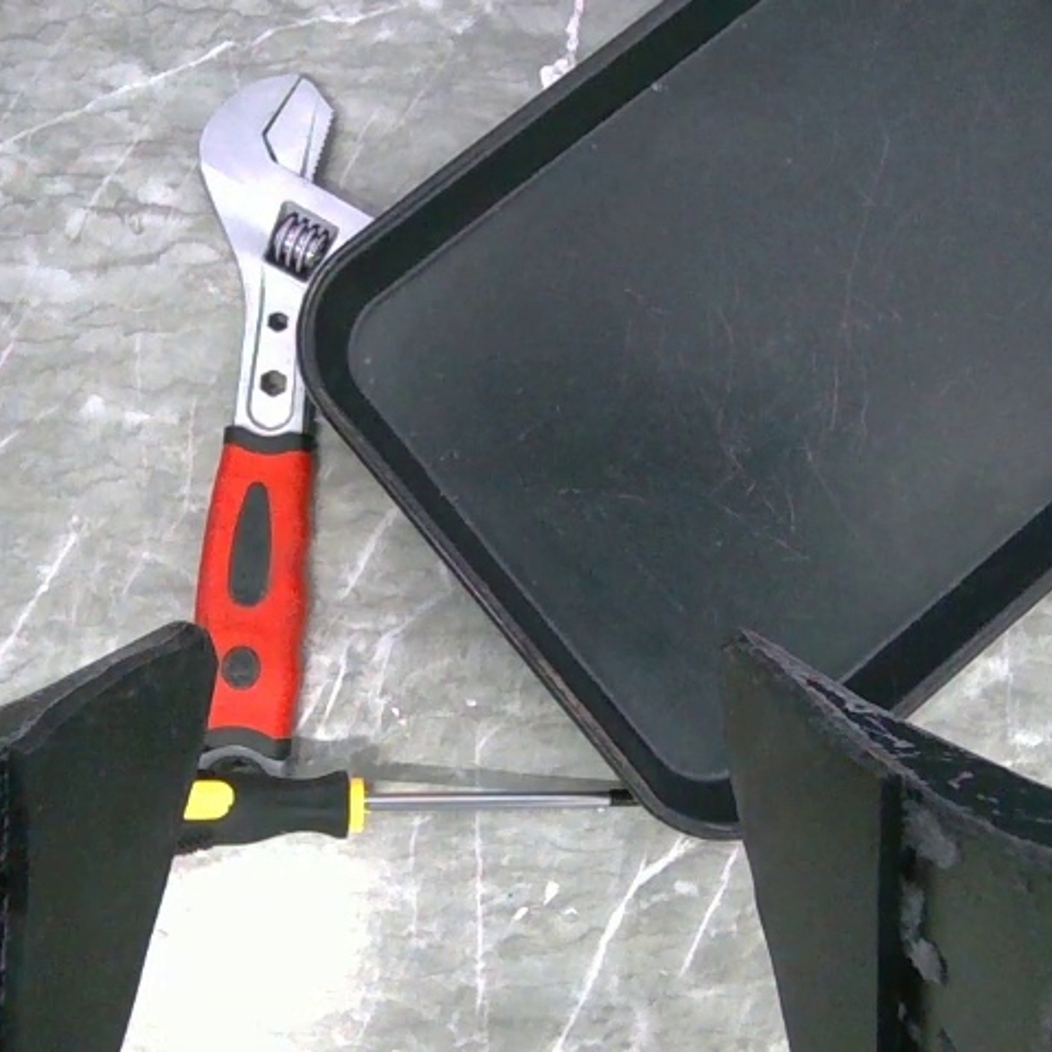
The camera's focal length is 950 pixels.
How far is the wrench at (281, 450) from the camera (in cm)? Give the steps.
True size ≈ 23.6 cm
Endpoints: (279, 772), (285, 75)
Size in the image = √((285 − 279)² + (772 − 75)²) = 697 px
Depth = focal length × true size / size in the image = 950 × 23.6 / 697 = 32.2 cm
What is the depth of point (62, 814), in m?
0.098
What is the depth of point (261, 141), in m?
0.318
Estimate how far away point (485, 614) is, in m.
0.333
